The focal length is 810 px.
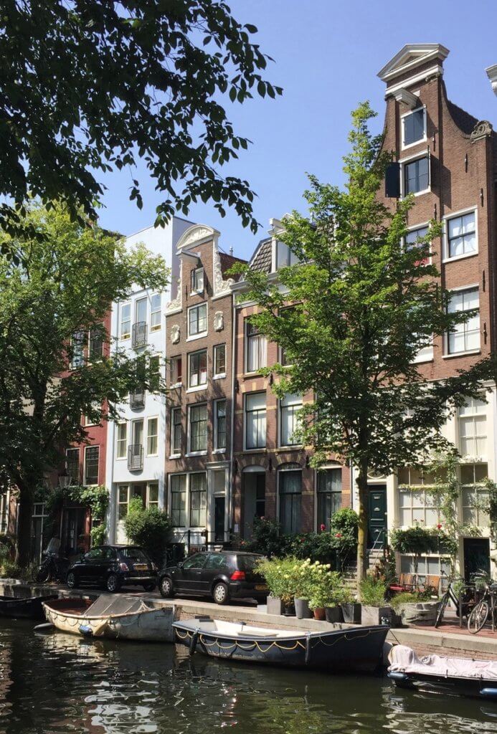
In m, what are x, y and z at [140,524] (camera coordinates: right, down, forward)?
(-4.70, 6.83, 35.09)

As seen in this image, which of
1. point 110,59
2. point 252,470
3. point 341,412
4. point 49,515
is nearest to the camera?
point 110,59

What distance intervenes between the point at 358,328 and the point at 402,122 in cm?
1143

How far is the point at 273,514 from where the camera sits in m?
30.5

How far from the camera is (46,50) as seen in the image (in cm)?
983

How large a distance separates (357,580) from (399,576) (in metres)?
5.74

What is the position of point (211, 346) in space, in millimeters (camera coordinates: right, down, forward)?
(-1624, -890, 35250)

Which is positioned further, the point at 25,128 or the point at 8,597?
the point at 8,597

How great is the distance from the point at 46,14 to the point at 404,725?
10932 millimetres

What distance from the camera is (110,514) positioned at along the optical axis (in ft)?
132

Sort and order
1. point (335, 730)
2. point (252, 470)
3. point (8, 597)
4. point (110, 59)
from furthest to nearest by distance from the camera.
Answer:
1. point (252, 470)
2. point (8, 597)
3. point (335, 730)
4. point (110, 59)

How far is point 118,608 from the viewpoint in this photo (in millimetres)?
21906

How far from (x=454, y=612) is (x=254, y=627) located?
5.37 m

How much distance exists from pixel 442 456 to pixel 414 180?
9462mm

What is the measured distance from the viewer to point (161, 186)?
1054cm

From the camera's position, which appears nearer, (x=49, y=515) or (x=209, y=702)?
(x=209, y=702)

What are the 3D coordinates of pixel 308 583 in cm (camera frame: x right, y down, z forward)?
(136, 496, 1852)

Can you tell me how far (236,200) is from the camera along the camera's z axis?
10.5m

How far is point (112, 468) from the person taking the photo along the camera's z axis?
4072cm

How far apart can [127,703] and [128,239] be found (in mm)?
32826

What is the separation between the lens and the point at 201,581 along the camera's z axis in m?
23.2

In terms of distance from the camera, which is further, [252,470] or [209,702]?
[252,470]

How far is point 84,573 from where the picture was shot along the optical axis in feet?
91.4
